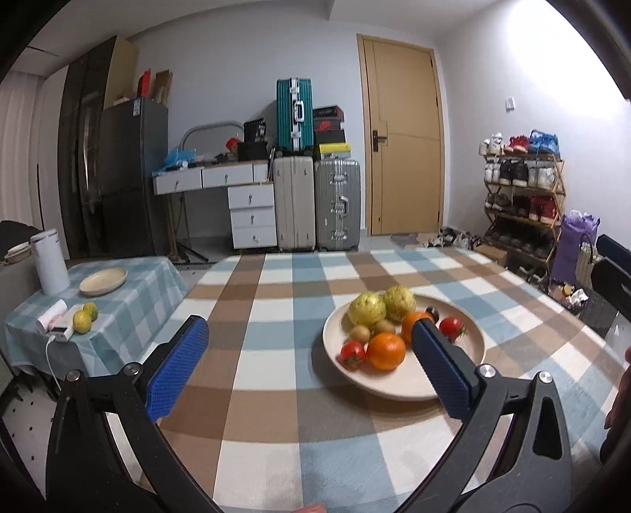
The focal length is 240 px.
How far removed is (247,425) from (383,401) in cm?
12.8

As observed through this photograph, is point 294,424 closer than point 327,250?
Yes

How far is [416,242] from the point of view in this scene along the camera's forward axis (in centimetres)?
220.9

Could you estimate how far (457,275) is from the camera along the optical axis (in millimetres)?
445

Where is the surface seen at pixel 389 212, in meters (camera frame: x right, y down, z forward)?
(0.837, -0.369, 2.429)

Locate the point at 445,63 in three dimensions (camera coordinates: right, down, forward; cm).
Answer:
(157.1, -212.8, 186.3)

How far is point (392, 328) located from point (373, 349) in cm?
5.3

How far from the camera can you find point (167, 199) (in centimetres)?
182.2

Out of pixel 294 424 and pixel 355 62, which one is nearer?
pixel 294 424

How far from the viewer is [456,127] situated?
204.6 cm

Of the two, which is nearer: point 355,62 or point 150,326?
point 150,326

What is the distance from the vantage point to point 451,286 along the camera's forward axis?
0.403 meters

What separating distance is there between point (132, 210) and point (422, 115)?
9.716 ft

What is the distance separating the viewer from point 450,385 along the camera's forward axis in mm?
67

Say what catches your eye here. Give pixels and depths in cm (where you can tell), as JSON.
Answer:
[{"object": "low side table", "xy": [130, 312], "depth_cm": 53.2}, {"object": "empty cream plate", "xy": [103, 281], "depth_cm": 59.0}, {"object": "white kettle", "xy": [49, 263]}]

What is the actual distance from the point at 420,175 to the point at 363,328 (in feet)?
8.245

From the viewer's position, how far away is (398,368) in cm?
22.8

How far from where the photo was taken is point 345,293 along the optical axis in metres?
0.409
